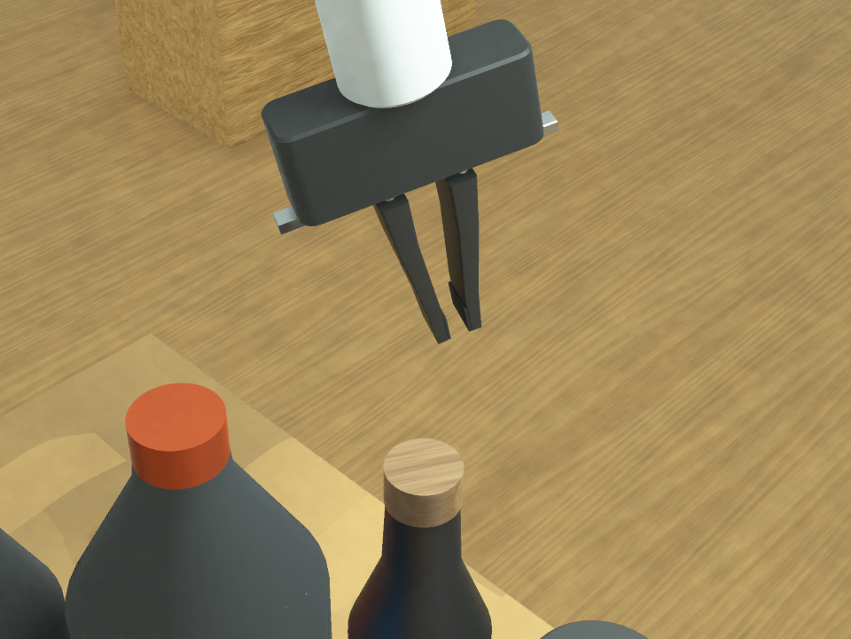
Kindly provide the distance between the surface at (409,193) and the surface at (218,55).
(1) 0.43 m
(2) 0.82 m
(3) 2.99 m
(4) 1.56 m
1

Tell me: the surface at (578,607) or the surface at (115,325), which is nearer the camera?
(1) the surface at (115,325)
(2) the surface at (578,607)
2

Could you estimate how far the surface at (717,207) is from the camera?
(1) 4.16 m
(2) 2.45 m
2

